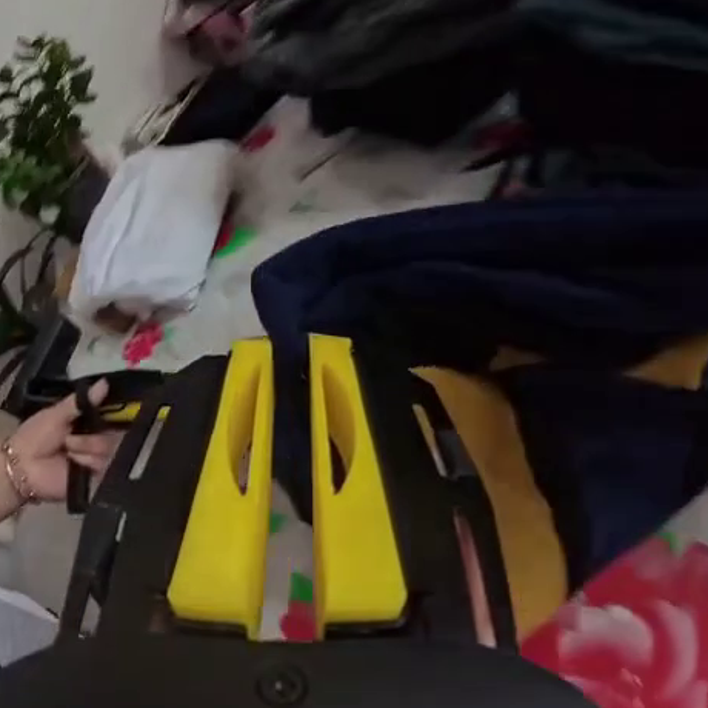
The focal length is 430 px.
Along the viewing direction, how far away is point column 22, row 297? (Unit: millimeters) roughly 1134 millimeters
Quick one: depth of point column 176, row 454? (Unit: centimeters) roughly 7.8 centimeters
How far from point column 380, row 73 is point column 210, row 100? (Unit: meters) roughly 0.673 meters
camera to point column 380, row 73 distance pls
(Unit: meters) roughly 0.432 meters
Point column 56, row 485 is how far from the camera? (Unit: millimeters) roughly 327 millimeters
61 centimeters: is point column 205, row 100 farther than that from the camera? yes
